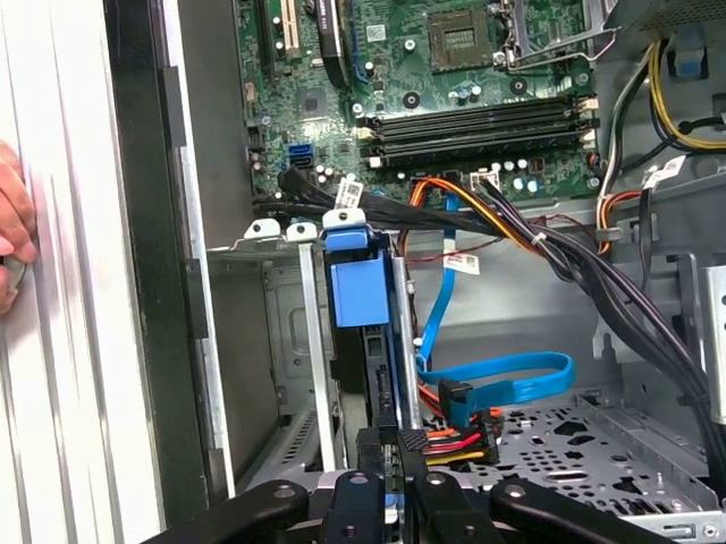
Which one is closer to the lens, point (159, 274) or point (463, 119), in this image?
point (159, 274)
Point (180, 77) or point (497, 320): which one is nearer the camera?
point (180, 77)
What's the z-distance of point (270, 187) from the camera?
32.6 cm
